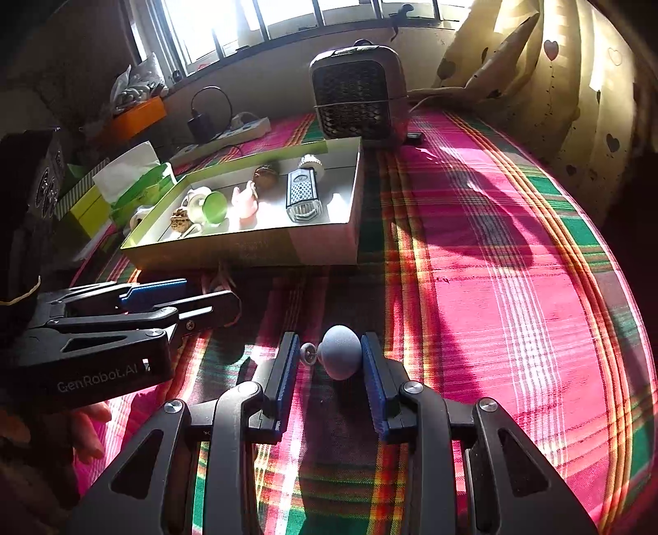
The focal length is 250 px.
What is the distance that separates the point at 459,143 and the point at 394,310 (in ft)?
0.884

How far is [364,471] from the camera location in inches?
3.43

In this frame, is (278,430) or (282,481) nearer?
(278,430)

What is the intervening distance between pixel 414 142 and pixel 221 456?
0.342 m

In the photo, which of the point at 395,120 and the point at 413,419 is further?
the point at 395,120

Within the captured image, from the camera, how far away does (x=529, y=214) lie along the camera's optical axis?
0.161m

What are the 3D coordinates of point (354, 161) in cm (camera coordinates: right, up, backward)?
(2.9, 12.1, -24.5)

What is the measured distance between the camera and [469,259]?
148mm

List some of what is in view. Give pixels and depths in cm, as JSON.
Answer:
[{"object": "heater", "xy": [358, 95], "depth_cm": 22.7}, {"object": "box", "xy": [321, 247], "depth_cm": 15.6}]

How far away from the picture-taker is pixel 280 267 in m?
0.179

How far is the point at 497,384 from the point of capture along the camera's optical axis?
9.6cm

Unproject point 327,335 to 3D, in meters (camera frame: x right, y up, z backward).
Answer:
(0.000, -0.027, -0.112)

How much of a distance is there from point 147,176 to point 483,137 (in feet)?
1.771

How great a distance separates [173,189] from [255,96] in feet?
1.382

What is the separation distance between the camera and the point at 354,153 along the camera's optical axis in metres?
0.238

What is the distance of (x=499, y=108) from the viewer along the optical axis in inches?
14.24

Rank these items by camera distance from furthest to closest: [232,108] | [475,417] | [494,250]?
[232,108], [494,250], [475,417]

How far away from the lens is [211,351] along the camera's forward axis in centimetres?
14.5
